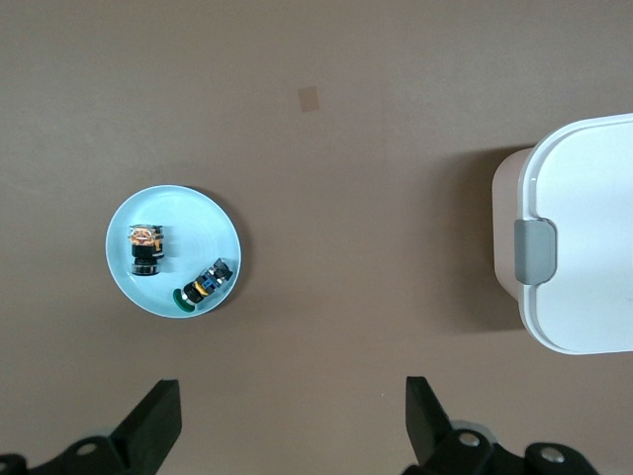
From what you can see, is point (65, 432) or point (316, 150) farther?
point (65, 432)

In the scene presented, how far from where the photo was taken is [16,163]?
20.30 inches

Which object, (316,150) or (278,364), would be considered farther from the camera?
(278,364)

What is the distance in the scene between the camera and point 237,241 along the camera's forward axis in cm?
51.5

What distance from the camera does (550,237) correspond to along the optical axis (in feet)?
1.21

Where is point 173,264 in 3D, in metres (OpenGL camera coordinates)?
(-0.205, -0.032, -0.536)

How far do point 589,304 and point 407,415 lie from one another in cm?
33.1

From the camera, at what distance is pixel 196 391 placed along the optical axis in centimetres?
57.6

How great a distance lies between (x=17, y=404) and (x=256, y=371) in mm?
376

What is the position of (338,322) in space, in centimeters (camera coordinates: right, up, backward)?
(2.7, -11.5, -55.1)

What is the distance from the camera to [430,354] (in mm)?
558

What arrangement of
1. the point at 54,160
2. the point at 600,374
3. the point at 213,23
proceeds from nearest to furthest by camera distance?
the point at 213,23
the point at 54,160
the point at 600,374

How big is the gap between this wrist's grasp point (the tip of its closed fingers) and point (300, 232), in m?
0.37

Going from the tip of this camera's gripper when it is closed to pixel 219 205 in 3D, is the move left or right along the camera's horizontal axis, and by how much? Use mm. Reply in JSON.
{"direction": "left", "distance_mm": 127}

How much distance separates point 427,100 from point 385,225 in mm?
170

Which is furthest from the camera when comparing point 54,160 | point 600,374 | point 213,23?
point 600,374

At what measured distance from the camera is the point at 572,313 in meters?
0.38

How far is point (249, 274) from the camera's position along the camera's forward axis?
0.54 meters

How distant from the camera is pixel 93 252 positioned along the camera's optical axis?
0.54m

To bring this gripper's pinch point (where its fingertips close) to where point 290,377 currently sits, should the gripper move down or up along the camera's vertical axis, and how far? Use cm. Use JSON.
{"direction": "down", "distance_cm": 14.0}

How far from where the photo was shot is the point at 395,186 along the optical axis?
0.51 metres

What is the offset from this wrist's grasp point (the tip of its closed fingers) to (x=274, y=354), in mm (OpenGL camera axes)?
(-56, -104, -398)

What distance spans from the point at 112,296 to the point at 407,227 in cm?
43.2

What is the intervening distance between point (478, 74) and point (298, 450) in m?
0.60

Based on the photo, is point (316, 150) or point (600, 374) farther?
point (600, 374)

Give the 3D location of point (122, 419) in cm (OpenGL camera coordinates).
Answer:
(-30.5, -27.4, -58.7)

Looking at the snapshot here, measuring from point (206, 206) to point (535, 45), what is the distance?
0.47 m
